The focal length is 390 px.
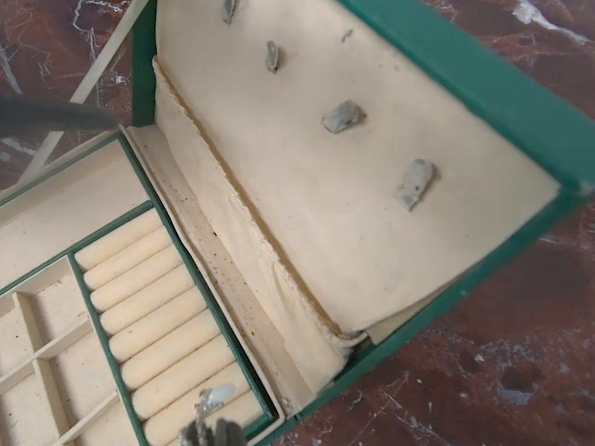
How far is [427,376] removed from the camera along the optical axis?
282mm

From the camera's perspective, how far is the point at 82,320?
0.23 meters

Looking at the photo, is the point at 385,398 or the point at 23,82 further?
the point at 23,82

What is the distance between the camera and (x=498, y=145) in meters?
0.12

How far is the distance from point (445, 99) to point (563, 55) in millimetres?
339

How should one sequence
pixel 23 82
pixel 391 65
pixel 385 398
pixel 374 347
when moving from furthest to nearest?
pixel 23 82
pixel 385 398
pixel 374 347
pixel 391 65

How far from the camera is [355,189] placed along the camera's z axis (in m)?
0.17

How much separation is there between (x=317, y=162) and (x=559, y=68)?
315 millimetres

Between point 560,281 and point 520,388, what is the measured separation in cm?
7.7

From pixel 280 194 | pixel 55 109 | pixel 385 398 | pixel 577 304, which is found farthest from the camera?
pixel 577 304

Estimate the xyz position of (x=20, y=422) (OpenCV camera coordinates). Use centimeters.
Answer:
(-16.8, 11.4, 21.4)

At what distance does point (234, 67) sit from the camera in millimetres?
199

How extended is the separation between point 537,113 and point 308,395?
16.7 centimetres

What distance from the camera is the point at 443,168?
0.14 metres

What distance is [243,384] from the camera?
22.1cm

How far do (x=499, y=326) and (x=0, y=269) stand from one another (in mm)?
350

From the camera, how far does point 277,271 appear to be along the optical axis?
21.1 cm

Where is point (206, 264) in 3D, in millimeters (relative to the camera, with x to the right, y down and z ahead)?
(-59, 25, 245)

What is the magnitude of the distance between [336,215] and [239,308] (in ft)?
0.30

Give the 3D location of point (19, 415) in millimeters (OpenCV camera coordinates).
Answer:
(-170, 111, 215)

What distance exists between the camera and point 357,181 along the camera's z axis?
0.536ft

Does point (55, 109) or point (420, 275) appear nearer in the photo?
point (55, 109)

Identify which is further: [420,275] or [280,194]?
[280,194]
